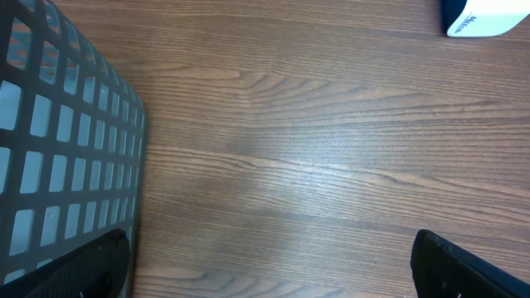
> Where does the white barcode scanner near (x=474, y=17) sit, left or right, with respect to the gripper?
Right, no doubt.
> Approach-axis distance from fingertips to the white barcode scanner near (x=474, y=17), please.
32.4 centimetres in the pointing direction.
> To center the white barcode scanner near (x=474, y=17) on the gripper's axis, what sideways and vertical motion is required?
Move 27.6 centimetres right and 7.4 centimetres up.
